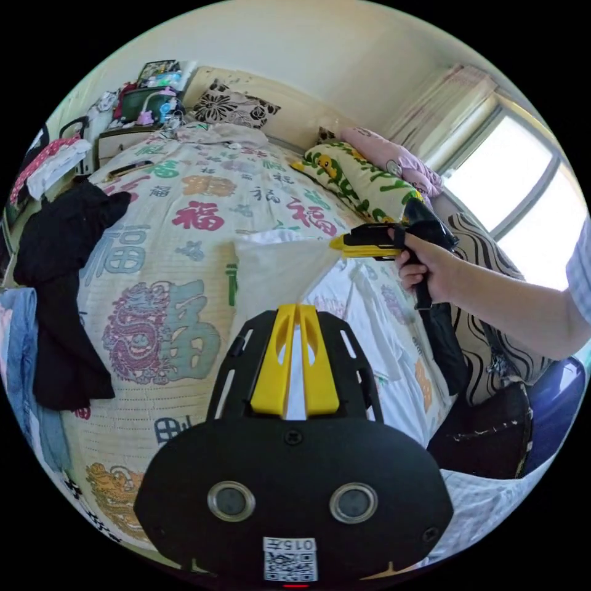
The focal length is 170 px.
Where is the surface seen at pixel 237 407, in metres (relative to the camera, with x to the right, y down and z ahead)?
(-0.024, 0.042, 0.058)

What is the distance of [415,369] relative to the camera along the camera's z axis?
424mm

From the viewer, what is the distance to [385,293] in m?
0.544

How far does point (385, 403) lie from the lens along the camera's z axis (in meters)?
0.298

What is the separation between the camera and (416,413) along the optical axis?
326 millimetres

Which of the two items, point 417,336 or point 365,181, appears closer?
point 417,336

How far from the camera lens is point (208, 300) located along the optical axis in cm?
26.2

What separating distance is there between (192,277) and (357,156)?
1190 mm

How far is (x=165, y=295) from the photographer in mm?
229

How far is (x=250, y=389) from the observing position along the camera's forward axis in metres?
0.066

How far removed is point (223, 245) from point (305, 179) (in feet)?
2.556

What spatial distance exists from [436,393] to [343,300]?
482 millimetres

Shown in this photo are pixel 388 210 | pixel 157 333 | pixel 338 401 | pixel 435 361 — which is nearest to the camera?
pixel 338 401

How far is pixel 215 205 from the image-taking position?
389 mm

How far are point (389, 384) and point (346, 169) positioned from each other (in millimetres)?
1089

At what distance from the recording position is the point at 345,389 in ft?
0.215

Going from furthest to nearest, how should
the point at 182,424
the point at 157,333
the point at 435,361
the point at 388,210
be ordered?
1. the point at 388,210
2. the point at 435,361
3. the point at 157,333
4. the point at 182,424

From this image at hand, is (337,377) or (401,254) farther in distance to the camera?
(401,254)

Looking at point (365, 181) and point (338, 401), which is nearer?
point (338, 401)

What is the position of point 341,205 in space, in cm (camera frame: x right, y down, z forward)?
(24.4, -52.6, 85.8)

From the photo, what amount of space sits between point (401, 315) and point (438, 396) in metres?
0.329

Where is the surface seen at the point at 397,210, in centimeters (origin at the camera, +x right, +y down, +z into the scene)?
(50.6, -46.1, 72.3)

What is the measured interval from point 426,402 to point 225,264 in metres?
0.653
